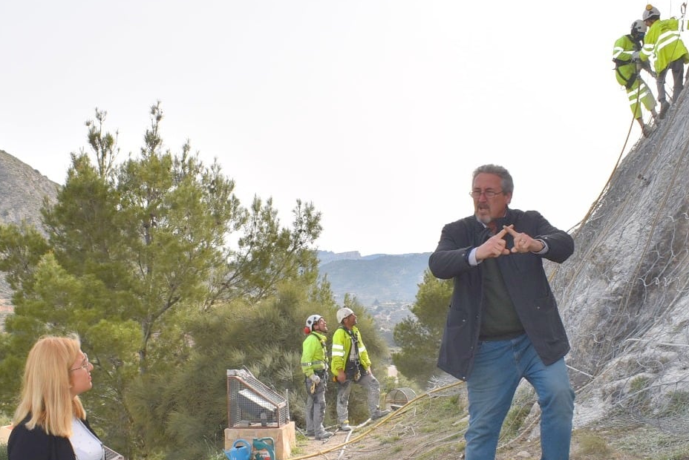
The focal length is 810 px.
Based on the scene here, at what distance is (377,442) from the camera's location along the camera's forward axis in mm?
10352

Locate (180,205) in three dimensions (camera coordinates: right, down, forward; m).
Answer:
(-3.99, -0.57, 20.02)

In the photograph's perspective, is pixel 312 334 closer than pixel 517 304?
No

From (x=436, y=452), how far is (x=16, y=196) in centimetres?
7205

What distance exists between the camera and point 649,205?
25.4 ft

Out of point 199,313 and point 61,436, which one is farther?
point 199,313

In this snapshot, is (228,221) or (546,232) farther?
(228,221)

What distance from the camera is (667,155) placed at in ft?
26.5

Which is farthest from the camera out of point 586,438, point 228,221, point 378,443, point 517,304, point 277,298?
point 228,221

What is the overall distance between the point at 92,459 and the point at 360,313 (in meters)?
18.8

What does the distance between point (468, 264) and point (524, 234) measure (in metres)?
0.32

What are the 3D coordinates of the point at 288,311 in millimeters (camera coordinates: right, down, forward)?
(-1256, 1837, 18237)

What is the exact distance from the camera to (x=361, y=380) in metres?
13.7

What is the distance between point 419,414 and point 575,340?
4700 mm

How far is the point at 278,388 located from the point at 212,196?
763cm

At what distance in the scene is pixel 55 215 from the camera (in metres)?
19.5

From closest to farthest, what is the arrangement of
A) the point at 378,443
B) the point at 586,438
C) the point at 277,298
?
the point at 586,438, the point at 378,443, the point at 277,298

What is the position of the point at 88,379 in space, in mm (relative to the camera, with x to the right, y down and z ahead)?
(-1097, 644, 3478)

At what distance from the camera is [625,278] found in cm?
698

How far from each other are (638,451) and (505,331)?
1260mm

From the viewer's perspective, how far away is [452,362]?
4.02 m

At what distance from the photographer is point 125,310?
18367 mm

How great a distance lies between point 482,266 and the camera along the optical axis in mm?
4120
